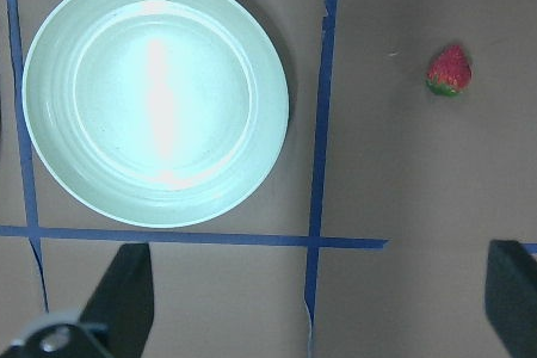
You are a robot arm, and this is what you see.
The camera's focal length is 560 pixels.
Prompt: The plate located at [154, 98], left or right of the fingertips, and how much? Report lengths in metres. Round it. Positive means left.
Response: 0.11

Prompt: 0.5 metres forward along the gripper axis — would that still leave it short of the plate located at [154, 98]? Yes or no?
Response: no

